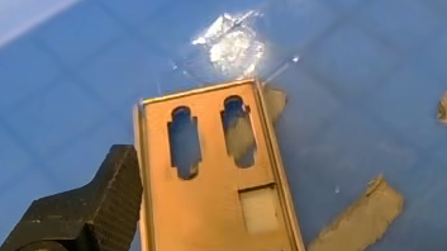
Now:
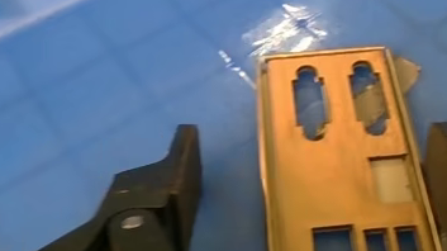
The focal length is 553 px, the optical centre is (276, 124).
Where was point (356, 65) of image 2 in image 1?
[228, 100]
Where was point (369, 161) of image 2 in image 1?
[238, 194]
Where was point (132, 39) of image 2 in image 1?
[14, 101]
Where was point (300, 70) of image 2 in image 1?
[175, 111]
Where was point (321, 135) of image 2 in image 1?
[194, 173]
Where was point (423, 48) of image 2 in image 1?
[291, 76]
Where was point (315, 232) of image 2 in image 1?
out of view
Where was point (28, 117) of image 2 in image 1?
out of view
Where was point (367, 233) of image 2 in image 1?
out of view
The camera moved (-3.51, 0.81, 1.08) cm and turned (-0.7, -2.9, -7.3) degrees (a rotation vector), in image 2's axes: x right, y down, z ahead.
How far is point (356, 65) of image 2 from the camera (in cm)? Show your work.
Match in image 1: (228, 100)
Lens distortion: small
Without the rotation = (228, 100) rotated by (0.7, 2.9, 7.3) degrees = (260, 89)
Parallax in x = 260 − 356 = -96 px
Pixels from centre = 260 − 276 = -16 px
Depth = (focal length × move right − pixels from centre × move ahead) ÷ parallax = (553 × (-3.51) − (-16) × 1.08) ÷ (-96) = (-1941.03 − (-17.28)) ÷ (-96) = -1923.75 ÷ (-96) = 20.0 cm
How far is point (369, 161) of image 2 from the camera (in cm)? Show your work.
Match in image 1: (238, 194)
Lens distortion: small
Without the rotation = (238, 194) rotated by (0.7, 2.9, 7.3) degrees = (258, 183)
Parallax in x = 258 − 369 = -111 px
Pixels from centre = 258 − 276 = -18 px
Depth = (focal length × move right − pixels from centre × move ahead) ÷ parallax = (553 × (-3.51) − (-18) × 1.08) ÷ (-111) = (-1941.03 − (-19.44)) ÷ (-111) = -1921.59 ÷ (-111) = 17.3 cm
